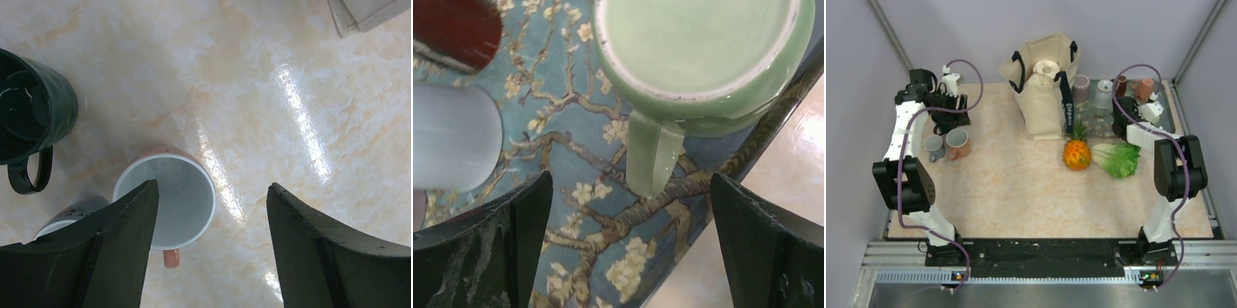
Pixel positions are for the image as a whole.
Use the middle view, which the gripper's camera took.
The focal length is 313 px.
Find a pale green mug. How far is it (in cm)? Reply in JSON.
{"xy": [702, 27], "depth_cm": 10.9}
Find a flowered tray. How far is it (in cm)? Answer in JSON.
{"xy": [551, 106], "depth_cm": 22.8}
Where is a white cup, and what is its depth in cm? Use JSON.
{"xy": [414, 136], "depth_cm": 18.9}
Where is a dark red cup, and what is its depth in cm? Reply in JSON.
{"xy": [421, 23], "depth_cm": 20.1}
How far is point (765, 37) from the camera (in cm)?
10.1
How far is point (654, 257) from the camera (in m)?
0.20
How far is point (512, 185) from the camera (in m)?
0.24
